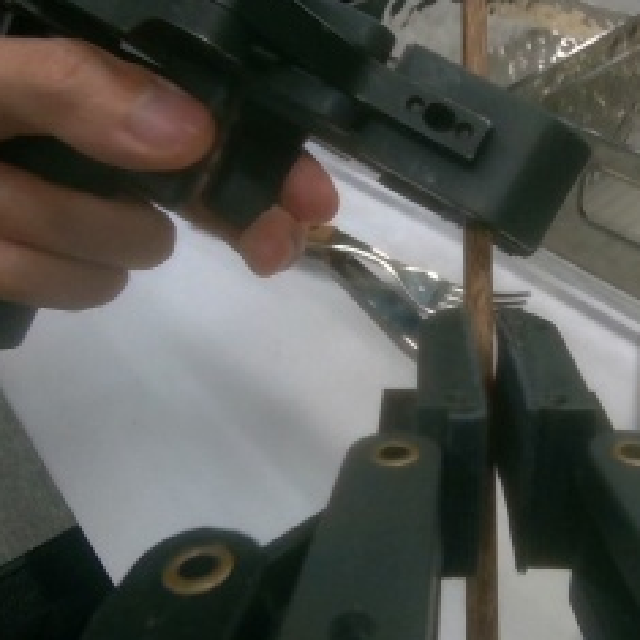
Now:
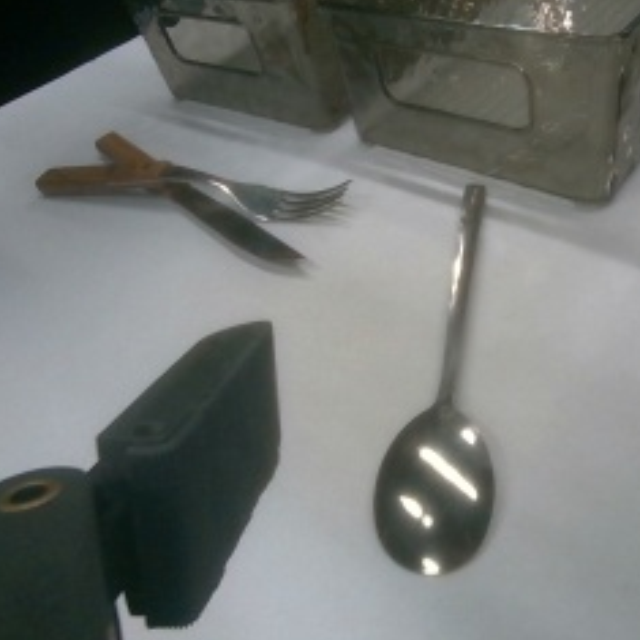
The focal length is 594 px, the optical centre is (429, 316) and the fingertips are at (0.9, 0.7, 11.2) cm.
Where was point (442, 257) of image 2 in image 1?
[624, 401]
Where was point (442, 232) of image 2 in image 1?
[621, 372]
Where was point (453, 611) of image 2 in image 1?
out of view
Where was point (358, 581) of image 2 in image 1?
out of view
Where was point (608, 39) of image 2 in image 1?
out of view
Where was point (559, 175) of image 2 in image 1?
out of view
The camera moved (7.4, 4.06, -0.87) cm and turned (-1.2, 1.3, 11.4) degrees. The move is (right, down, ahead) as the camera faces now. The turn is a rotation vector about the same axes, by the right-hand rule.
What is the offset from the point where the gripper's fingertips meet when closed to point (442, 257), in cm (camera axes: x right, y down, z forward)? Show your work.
Match in image 1: (624, 401)
Lens distortion: small
With the camera's turn undone = (624, 401) rotated by (1.2, -1.3, -11.4) degrees = (620, 349)
Disparity in x = 620 - 442 = 178 px
Pixels from centre = 620 - 429 = 191 px
Depth = (focal length · move right - pixels from centre · move ahead) / disparity = (594 · 7.4 - 191 · (-0.87)) / 178 = (4395.6 - (-166.17)) / 178 = 4561.77 / 178 = 25.6 cm
Right of the camera = (x - centre x) · depth / focal length = (442 - 429) · 25.6 / 594 = 0.6 cm
Down from the camera = (y - centre y) · depth / focal length = (257 - 316) · 25.6 / 594 = -2.5 cm
Offset = (right, down, depth) - fingertips = (0.6, -2.5, 25.6) - (0.9, 0.7, 11.2) = (-0.3, -3.2, 14.4) cm
Would closing now pinch that exact spot? no
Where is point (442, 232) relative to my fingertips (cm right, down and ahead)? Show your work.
Match in image 1: (621, 372)
Lens distortion: small
With the camera's turn undone = (621, 372) rotated by (1.2, -1.3, -11.4) degrees = (612, 322)
Disparity in x = 612 - 442 = 170 px
Pixels from centre = 612 - 429 = 183 px
Depth = (focal length · move right - pixels from centre · move ahead) / disparity = (594 · 7.4 - 183 · (-0.87)) / 170 = (4395.6 - (-159.21)) / 170 = 4554.81 / 170 = 26.8 cm
Right of the camera = (x - centre x) · depth / focal length = (442 - 429) · 26.8 / 594 = 0.6 cm
Down from the camera = (y - centre y) · depth / focal length = (232 - 316) · 26.8 / 594 = -3.8 cm
Offset = (right, down, depth) - fingertips = (0.6, -3.8, 26.8) - (0.9, 0.7, 11.2) = (-0.3, -4.5, 15.6) cm
Would closing now pinch that exact spot? no
